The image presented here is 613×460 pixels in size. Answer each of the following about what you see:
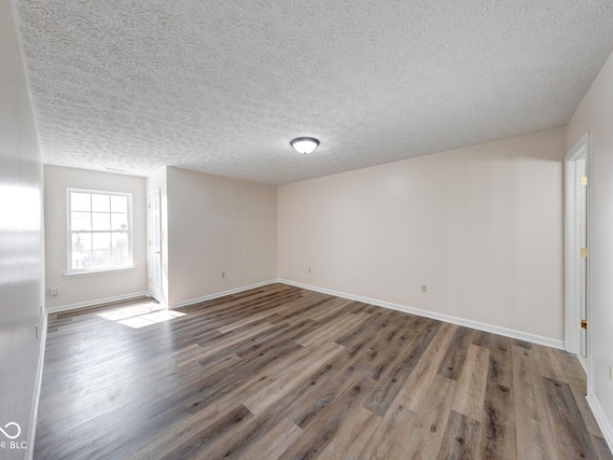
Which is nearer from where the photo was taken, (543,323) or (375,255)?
(543,323)

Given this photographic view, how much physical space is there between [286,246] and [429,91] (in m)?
4.48

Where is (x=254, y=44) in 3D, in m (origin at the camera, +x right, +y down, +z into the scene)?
(-0.31, -1.10, 1.42)

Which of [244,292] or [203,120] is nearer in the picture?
[203,120]

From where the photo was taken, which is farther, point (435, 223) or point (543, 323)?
point (435, 223)

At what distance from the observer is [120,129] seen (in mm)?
2588

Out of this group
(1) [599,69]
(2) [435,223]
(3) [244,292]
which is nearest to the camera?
(1) [599,69]

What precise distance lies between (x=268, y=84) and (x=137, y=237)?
453 cm

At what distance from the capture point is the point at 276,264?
600 cm

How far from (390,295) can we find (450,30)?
11.7 ft

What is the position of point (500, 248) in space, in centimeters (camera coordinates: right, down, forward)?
(247, 23, 301)

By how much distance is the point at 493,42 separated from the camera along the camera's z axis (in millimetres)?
1414

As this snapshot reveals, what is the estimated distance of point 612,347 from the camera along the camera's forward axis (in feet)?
5.04

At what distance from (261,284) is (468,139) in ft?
15.5

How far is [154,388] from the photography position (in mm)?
2108

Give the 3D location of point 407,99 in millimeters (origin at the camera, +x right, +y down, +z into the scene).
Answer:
(867, -1114, 2033)

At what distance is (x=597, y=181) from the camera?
1783 millimetres

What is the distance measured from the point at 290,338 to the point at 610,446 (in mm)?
2594

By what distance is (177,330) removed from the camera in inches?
128

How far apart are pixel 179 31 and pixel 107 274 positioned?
471cm

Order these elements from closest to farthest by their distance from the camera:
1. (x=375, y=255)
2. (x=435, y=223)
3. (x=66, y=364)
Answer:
(x=66, y=364)
(x=435, y=223)
(x=375, y=255)

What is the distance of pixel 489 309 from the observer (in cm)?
309

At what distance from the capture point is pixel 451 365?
238 centimetres
